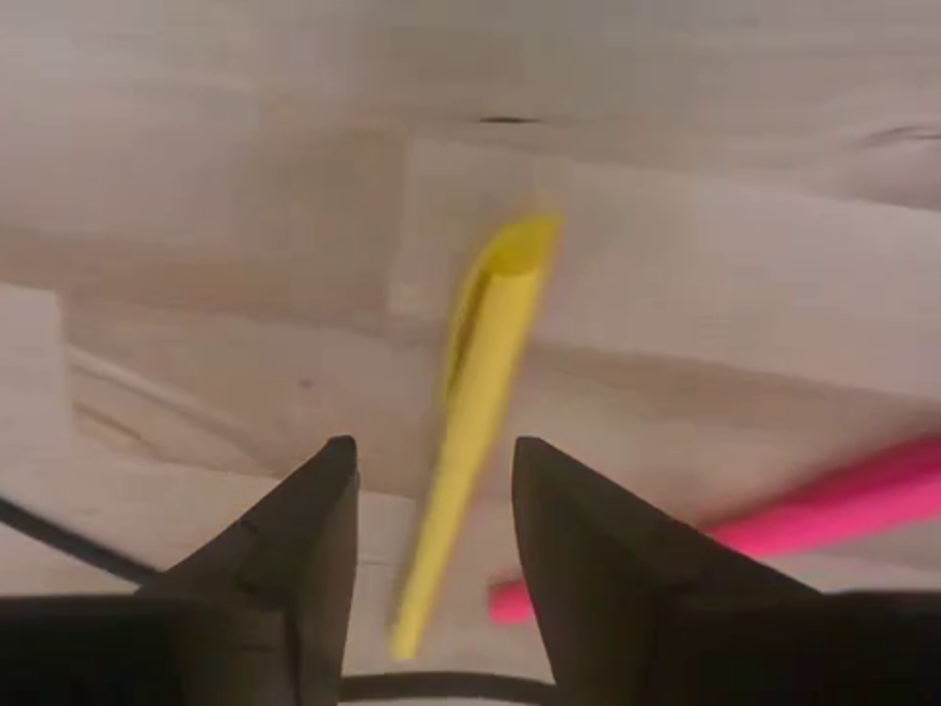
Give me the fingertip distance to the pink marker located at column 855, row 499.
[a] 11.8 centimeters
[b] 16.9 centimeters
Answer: a
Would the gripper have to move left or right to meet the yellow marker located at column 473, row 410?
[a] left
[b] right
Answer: b
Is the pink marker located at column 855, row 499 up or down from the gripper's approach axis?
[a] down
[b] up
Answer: a
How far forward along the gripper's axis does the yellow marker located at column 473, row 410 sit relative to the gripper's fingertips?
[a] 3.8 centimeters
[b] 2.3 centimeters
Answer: a
